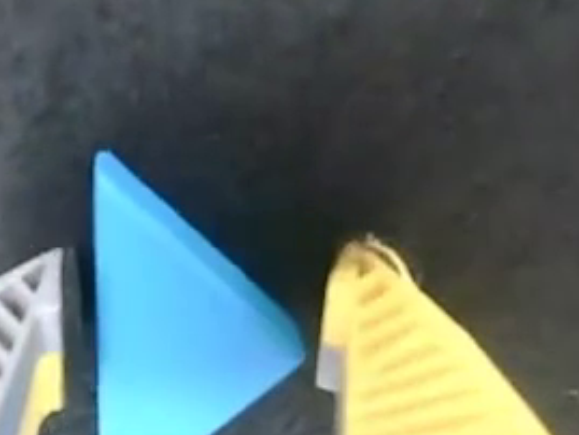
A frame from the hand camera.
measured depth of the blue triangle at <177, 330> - 4.3in
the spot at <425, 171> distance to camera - 4.4in
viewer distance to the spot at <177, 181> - 4.3in
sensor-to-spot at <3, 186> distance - 4.1in
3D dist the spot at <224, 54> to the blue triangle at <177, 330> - 1.2in
